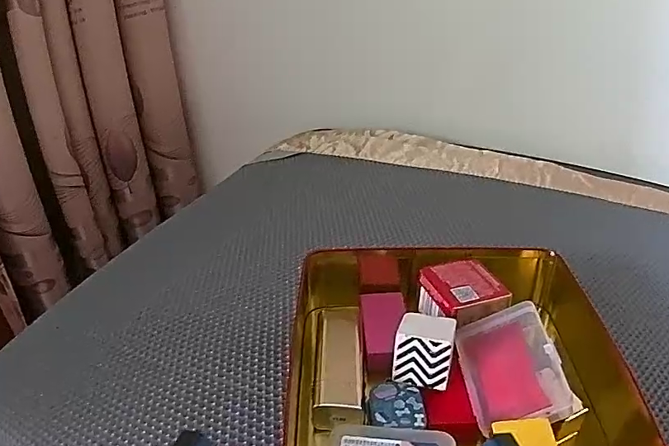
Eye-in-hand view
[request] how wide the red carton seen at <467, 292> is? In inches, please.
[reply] 2.1 inches.
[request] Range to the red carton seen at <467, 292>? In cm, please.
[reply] 30.2 centimetres.
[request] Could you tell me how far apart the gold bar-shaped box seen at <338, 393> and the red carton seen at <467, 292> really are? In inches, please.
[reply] 3.9 inches.
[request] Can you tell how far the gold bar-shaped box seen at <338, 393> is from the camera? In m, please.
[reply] 0.277 metres.
